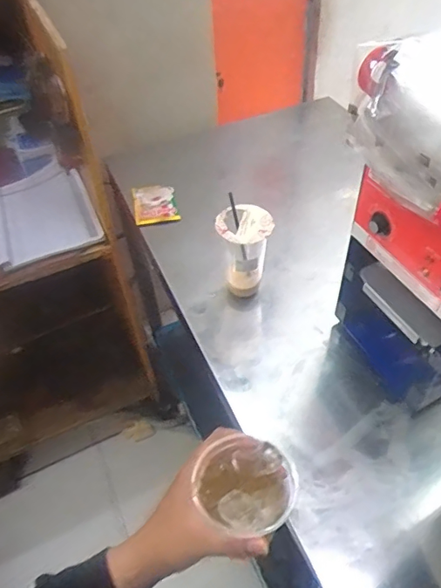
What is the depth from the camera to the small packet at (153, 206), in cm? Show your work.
Edges: (133, 208), (176, 202)
Actual span parallel to the image plane ≈ 9.1 cm
Span in the image = √((176 - 133)² + (208 - 202)²) = 43 px
Focal length ≈ 490 px
Depth = focal length · actual span / span in the image = 490 · 9.1 / 43 = 103.7 cm
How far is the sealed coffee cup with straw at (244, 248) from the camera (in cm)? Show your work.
Edges: (255, 205), (233, 295)
Actual span parallel to the image plane ≈ 15.9 cm
Span in the image = √((255 - 233)² + (295 - 205)²) = 93 px
Depth = focal length · actual span / span in the image = 490 · 15.9 / 93 = 83.8 cm
